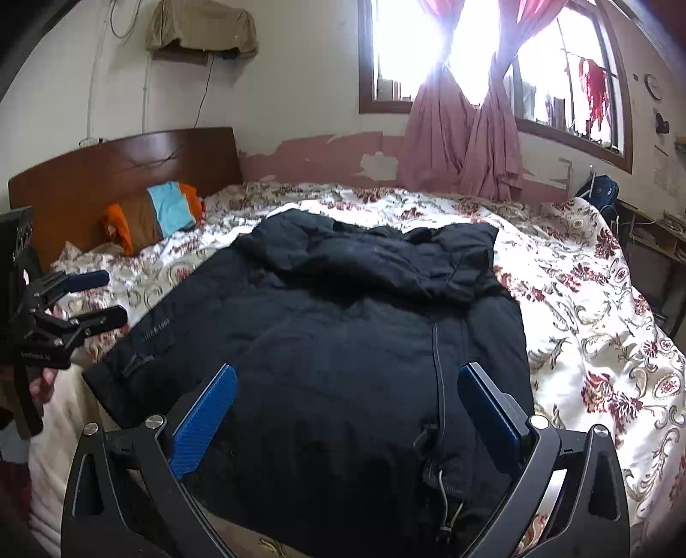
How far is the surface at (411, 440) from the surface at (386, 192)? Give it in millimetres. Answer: 1123 mm.
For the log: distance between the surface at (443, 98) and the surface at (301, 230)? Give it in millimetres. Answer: 1170 mm.
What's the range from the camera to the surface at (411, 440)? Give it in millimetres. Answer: 160 mm.
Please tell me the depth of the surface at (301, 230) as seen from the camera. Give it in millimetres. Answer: 524 mm.
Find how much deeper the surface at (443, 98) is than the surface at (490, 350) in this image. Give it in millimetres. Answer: 790 mm.
